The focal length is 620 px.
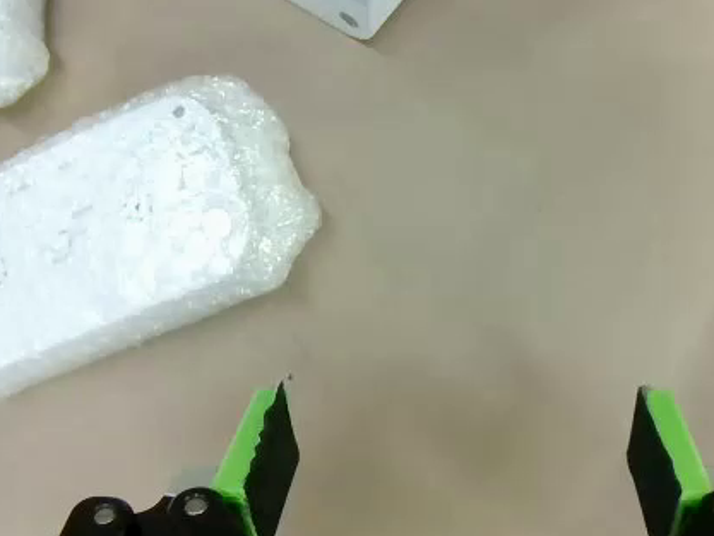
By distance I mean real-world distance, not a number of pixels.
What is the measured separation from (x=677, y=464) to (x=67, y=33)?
0.303 meters

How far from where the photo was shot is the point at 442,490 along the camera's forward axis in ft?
0.812

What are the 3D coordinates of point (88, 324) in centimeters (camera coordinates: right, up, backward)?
(-9.4, -2.0, -20.3)

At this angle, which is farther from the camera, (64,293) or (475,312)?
(475,312)

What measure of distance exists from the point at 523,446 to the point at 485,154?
12.6 cm

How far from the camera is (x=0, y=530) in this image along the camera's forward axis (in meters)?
0.246

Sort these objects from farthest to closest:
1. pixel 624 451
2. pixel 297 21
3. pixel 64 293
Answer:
pixel 297 21, pixel 624 451, pixel 64 293

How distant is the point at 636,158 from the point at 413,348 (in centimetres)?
13.3

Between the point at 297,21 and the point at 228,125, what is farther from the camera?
the point at 297,21

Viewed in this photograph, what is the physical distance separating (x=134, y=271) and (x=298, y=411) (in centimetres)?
9.0

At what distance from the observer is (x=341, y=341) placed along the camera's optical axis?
25.4cm

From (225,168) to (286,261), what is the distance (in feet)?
0.125

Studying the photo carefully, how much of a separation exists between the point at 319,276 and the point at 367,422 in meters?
0.063

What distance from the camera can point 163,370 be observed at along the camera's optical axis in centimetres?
25.3

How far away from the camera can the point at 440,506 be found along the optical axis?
0.247 meters

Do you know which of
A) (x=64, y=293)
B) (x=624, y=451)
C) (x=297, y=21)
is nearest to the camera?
(x=64, y=293)

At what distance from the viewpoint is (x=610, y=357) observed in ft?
0.827

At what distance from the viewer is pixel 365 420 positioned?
0.823ft

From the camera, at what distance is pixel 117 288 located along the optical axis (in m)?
0.204

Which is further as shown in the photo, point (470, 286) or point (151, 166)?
point (470, 286)

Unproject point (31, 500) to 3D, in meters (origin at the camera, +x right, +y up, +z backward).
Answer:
(-0.153, -0.108, -0.248)

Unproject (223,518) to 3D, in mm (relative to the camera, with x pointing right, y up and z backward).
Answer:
(-22, -40, -94)

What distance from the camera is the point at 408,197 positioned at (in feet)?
0.852
